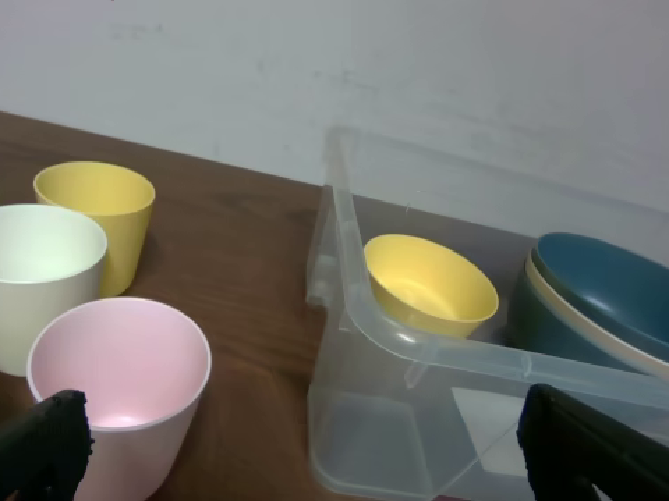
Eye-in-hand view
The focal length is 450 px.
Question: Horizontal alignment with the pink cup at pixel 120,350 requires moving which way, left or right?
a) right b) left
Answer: b

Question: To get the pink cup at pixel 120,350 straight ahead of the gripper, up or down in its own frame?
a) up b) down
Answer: b

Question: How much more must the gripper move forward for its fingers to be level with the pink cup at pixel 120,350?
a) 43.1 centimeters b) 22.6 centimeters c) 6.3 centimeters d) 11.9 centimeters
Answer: d

